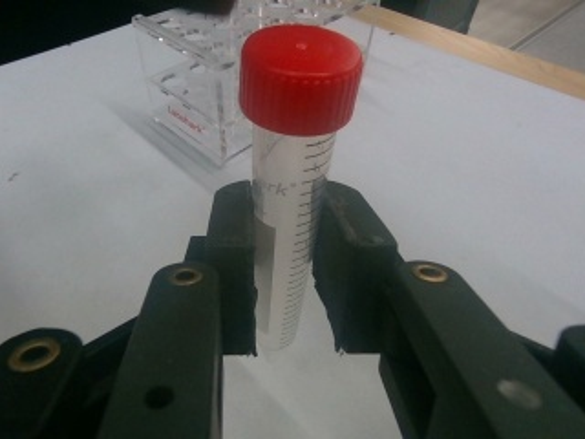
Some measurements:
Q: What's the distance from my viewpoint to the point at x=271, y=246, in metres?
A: Approx. 0.093 metres.
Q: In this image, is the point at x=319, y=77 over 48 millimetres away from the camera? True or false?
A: True.
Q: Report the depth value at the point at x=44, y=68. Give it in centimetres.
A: Approx. 32.4 centimetres.
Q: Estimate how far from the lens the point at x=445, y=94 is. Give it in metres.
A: Approx. 0.336 metres.
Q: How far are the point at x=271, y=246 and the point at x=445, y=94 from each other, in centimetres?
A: Approx. 29.6 centimetres.
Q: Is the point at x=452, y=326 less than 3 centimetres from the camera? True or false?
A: False.
